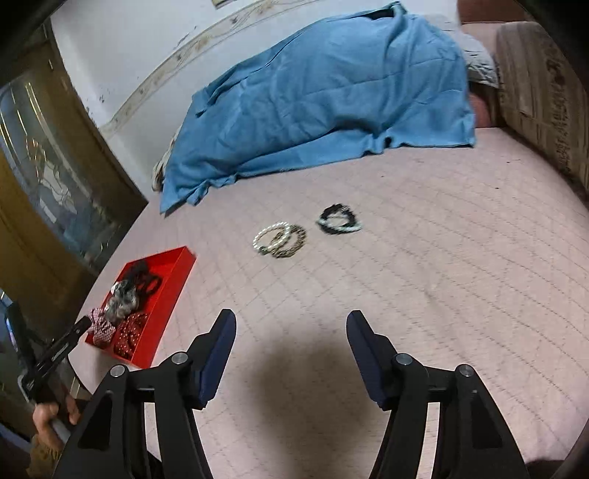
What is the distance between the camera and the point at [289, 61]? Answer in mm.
435 millimetres.
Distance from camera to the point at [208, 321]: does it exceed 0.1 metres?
Yes.
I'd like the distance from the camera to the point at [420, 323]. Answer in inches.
7.3 inches.
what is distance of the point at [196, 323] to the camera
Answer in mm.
294 millimetres.
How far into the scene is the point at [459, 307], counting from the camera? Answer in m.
0.174 metres.
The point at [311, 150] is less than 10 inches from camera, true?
No.
